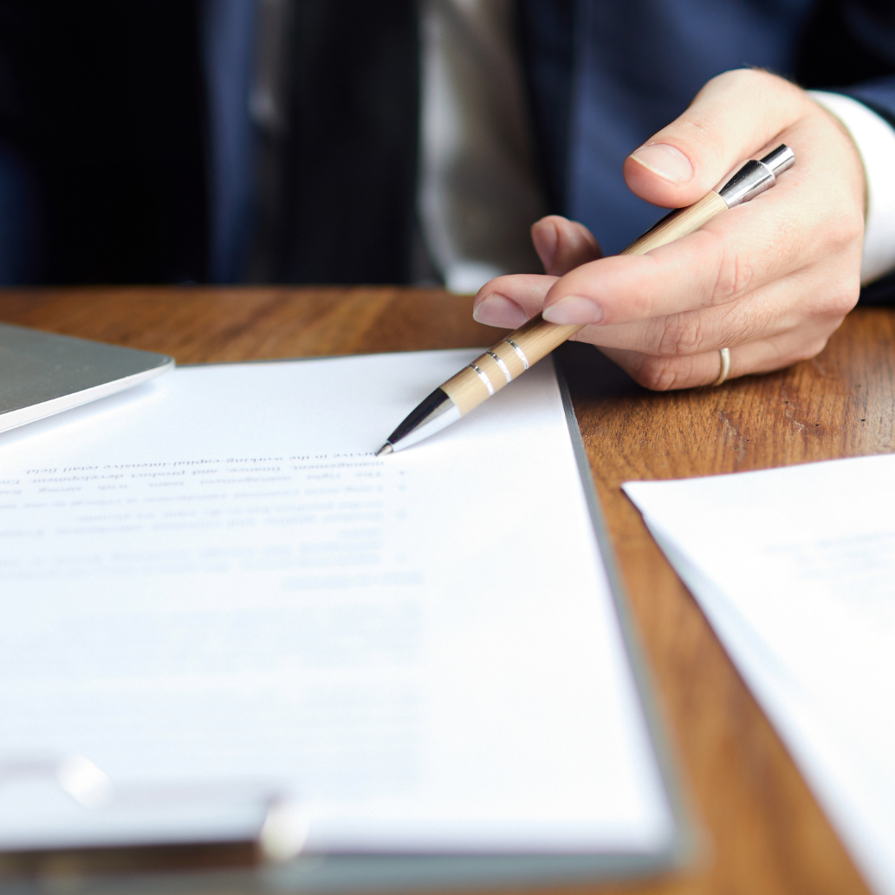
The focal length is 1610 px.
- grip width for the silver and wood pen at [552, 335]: 1.0 cm.
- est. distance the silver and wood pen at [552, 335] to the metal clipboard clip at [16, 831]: 20.4 cm.
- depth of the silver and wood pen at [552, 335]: 42.2 cm.
